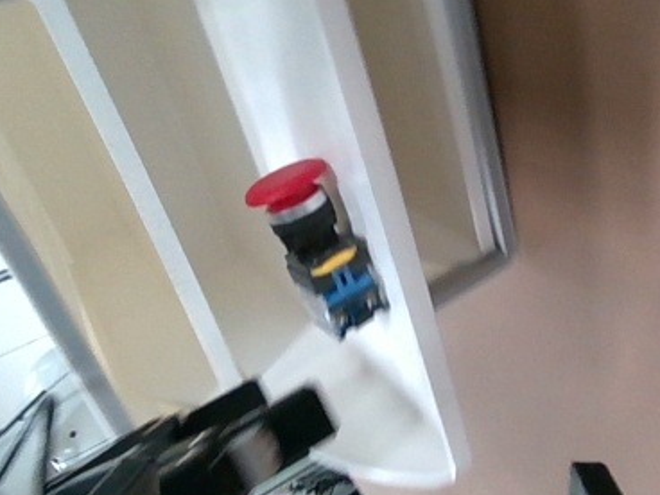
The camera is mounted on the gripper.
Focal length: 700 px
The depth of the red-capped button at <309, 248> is 12.6 inches.
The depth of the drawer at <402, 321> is 13.3 inches.
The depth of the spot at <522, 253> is 19.3 inches.
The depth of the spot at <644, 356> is 16.2 inches.
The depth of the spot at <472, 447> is 30.2 inches.
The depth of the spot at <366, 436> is 16.0 inches.
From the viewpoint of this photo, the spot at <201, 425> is 10.9 inches away.
